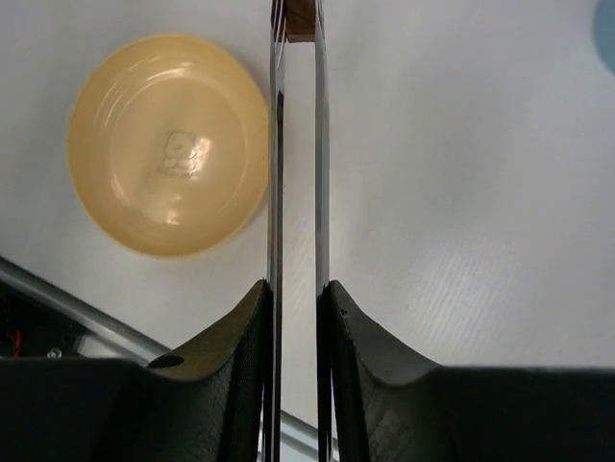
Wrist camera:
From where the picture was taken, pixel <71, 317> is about 39 cm away.
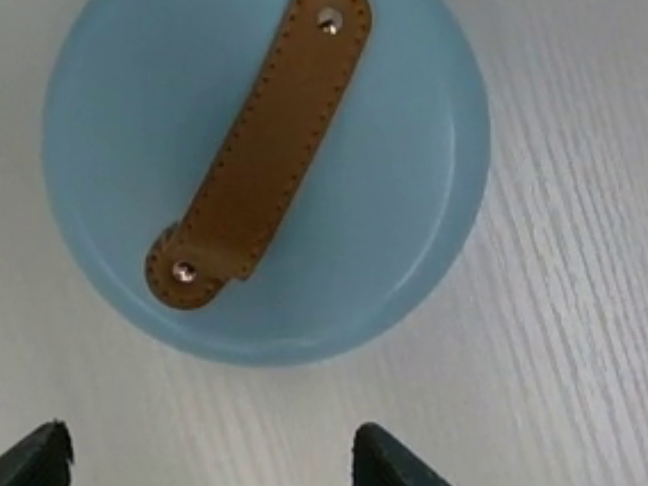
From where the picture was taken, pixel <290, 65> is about 20 cm away.
